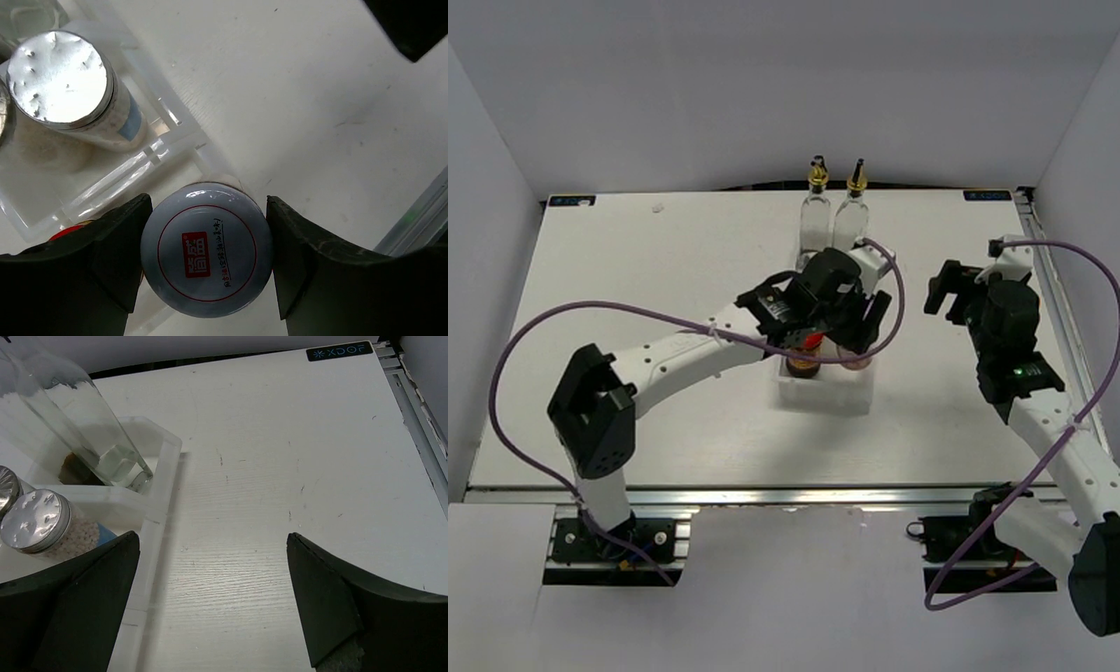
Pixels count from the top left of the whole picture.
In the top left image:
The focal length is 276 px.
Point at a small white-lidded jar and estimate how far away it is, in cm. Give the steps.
Position in the image: (206, 248)
Endpoints: (177, 191), (237, 311)
Size in pixels = √((237 - 177)² + (311 - 191)²) = 134 px
Real size ≈ 5.5 cm
Depth = focal length × real size / size in pixels = 276 × 5.5 / 134 = 11.3 cm
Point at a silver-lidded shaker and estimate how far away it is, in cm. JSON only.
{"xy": [63, 80], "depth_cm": 15.6}
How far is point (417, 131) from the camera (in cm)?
35.2
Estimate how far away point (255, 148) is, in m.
0.327
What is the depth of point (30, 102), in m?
0.154
